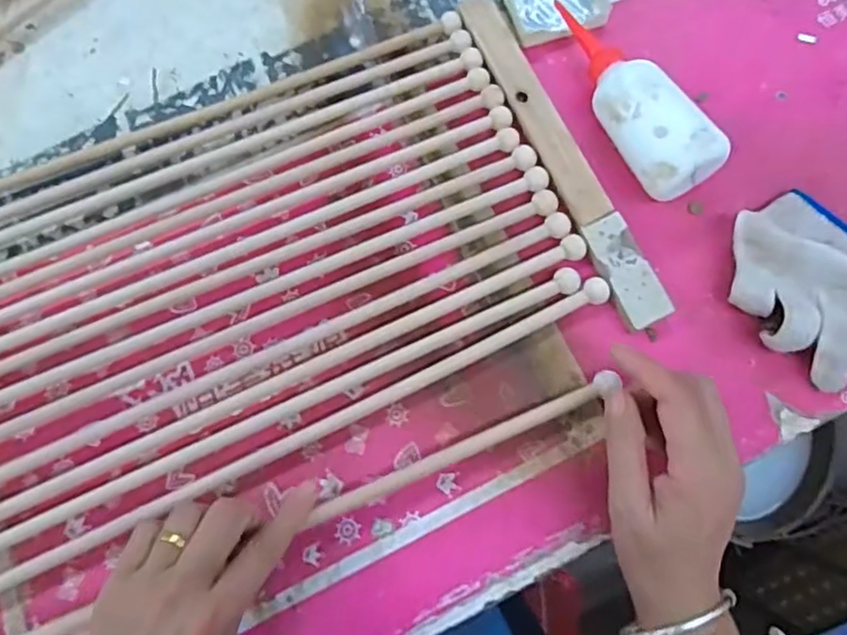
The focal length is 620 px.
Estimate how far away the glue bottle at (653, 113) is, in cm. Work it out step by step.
Endpoints: (554, 2), (719, 169)
Physical size: about 17.5 cm
Size in pixels = sqrt((719 - 554)^2 + (169 - 2)^2) = 235 px
Depth = focal length * physical size / size in pixels = 620 * 17.5 / 235 = 46.2 cm
